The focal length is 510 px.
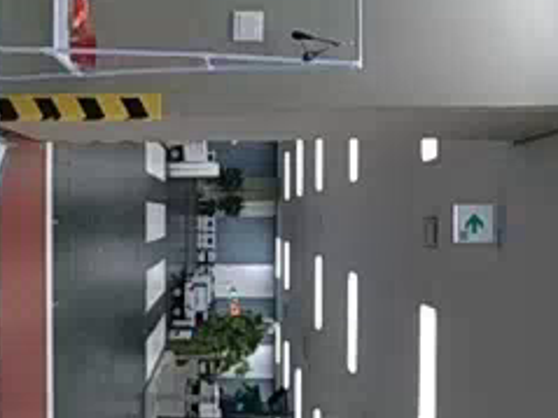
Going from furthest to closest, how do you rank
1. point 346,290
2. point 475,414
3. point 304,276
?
1. point 304,276
2. point 346,290
3. point 475,414

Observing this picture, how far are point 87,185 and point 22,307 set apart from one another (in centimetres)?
145.2

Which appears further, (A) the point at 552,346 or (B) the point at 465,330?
(B) the point at 465,330

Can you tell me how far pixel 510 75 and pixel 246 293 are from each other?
8482 mm

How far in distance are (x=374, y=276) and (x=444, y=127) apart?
3.339 m

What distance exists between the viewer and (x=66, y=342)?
3.253 metres

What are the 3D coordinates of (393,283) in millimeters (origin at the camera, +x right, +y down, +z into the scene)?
(1078, 728, 5102)

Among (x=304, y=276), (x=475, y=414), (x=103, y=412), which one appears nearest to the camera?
(x=475, y=414)

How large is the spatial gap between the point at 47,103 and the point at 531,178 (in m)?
2.473

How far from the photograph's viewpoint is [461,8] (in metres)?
2.185

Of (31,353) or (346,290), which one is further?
(346,290)

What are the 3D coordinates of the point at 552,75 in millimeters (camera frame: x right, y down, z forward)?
(1071, -528, 2212)

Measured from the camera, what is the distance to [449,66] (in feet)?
7.131

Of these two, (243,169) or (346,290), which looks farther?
(243,169)

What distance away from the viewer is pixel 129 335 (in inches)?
211.71

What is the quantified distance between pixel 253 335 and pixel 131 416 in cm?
373.0

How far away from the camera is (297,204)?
380.89 inches

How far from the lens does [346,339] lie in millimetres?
7048

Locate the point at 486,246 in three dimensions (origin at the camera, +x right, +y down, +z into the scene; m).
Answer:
(1.270, 0.237, 3.371)

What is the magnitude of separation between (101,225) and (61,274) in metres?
1.058

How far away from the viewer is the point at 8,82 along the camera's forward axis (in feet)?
6.498

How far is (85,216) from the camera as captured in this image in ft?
12.229

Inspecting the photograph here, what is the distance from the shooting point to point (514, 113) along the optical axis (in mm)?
2319
